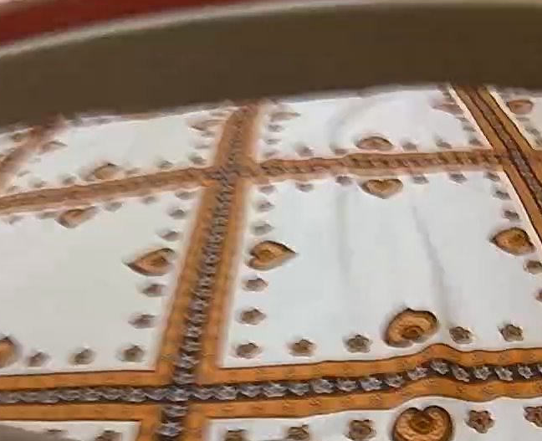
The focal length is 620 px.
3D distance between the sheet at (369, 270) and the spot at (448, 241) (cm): 5.2
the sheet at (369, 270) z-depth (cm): 31.5
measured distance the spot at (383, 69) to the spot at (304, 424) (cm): 88.2
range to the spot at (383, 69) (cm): 102.9
